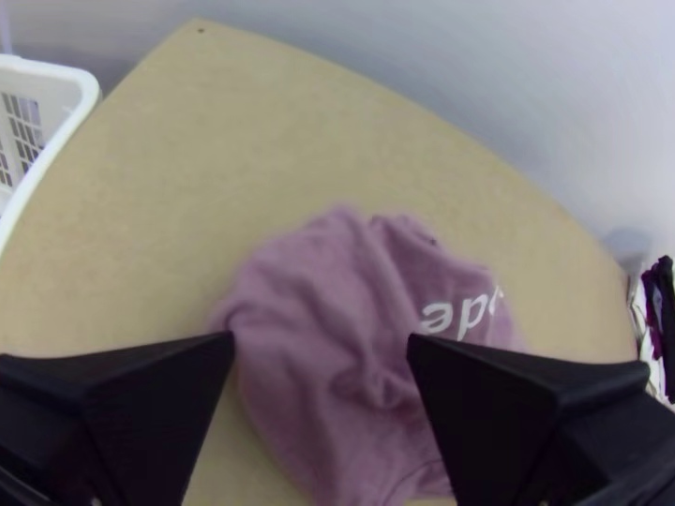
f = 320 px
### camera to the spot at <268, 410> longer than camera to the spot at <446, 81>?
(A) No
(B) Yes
(A)

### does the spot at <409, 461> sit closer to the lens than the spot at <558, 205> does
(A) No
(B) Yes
(B)

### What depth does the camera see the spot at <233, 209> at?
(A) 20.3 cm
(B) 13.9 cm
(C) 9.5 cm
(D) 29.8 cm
(A)

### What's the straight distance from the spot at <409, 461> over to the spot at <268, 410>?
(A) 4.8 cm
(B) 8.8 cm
(B)

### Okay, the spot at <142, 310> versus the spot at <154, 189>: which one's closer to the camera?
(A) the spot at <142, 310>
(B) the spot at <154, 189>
(A)

